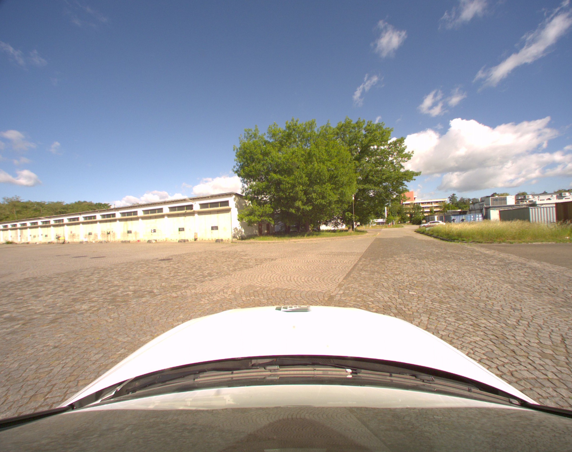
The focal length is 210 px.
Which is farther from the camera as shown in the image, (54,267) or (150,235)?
(150,235)

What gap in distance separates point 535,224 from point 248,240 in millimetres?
22716

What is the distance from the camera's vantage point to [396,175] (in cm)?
2901

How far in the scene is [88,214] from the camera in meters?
39.1

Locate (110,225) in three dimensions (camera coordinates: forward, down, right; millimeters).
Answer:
(36371, 171, -30442)

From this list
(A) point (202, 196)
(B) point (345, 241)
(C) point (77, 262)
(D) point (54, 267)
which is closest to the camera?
(D) point (54, 267)

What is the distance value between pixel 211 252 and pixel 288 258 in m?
6.44

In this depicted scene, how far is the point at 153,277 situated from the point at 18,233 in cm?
7752

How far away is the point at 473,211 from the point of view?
48.8 meters

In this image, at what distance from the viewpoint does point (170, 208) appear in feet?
100

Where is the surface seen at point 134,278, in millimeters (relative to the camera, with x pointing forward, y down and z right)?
(6984, 1728, -5085)

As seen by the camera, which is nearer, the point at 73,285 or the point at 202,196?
the point at 73,285

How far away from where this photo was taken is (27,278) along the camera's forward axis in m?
7.98

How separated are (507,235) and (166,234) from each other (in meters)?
35.7

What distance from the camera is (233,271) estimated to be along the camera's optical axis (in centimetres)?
747

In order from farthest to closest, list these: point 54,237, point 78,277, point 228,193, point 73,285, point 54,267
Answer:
point 54,237, point 228,193, point 54,267, point 78,277, point 73,285

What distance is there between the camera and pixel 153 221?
31.6 meters

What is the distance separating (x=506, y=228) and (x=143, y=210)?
4169cm

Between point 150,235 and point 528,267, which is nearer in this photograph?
point 528,267

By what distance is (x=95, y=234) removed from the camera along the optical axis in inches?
1512

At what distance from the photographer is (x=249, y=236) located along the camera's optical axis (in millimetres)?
27772

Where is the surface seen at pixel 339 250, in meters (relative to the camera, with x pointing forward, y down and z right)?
(12.35, 1.47, 2.85)

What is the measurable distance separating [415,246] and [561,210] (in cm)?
1452
